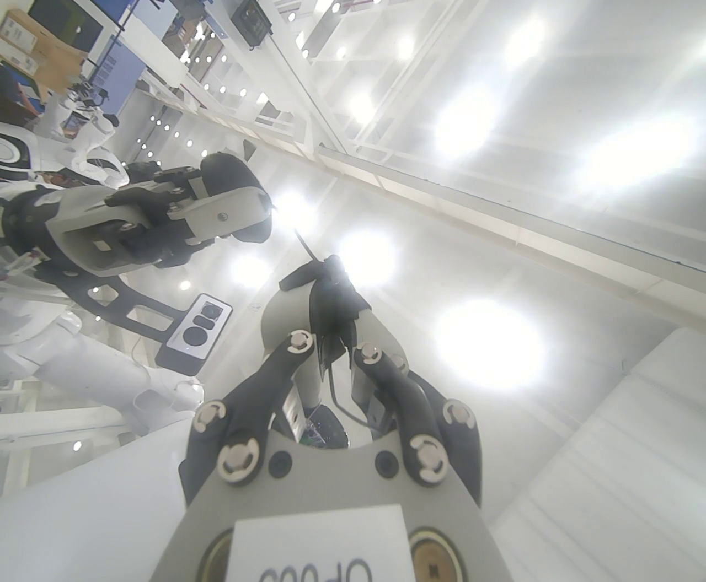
<question>At what distance from the camera does the point at column 145, row 118 appear?</question>
<answer>Looks like 6.86 m.</answer>
<question>farther from camera: the point at column 227, row 103 or the point at column 595, row 379?</question>
<answer>It would be the point at column 227, row 103.</answer>
<question>So how far away from us is the point at column 367, row 457 in this picture?</question>
<answer>The point at column 367, row 457 sits about 0.06 m away.</answer>
<question>Which is farther out, the point at column 526, row 307 or the point at column 372, row 292?</question>
<answer>The point at column 372, row 292 is farther.</answer>
<question>depth from camera for the point at column 421, row 73</question>
<answer>It's about 4.98 m away.</answer>
<question>Say how far the point at column 227, row 103 is from the point at column 421, row 73.</question>
<answer>Roughly 4.56 m in a straight line.</answer>
